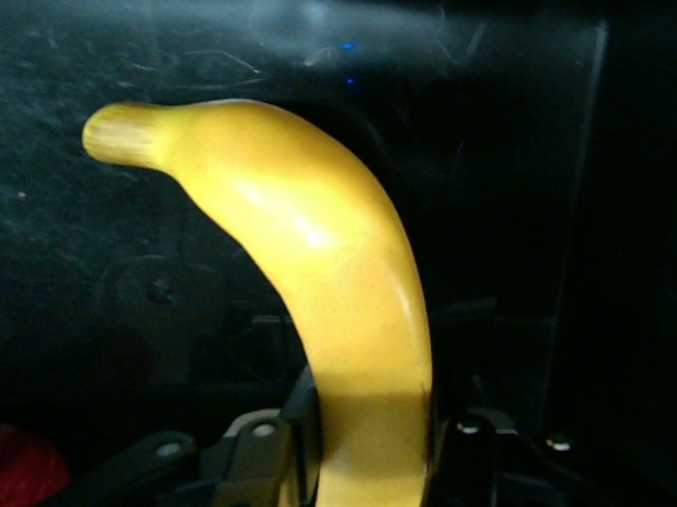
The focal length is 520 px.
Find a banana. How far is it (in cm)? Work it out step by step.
Location: (316, 220)
Endpoints: (191, 104), (427, 465)
Apparent span = sqrt((427 - 191)^2 + (465 - 104)^2) = 431 px
Actual span ≈ 11.2 cm
Depth = focal length * actual span / apparent span = 520 * 11.2 / 431 = 13.5 cm
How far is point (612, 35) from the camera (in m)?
0.166
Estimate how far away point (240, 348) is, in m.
0.192
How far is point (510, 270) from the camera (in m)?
0.192
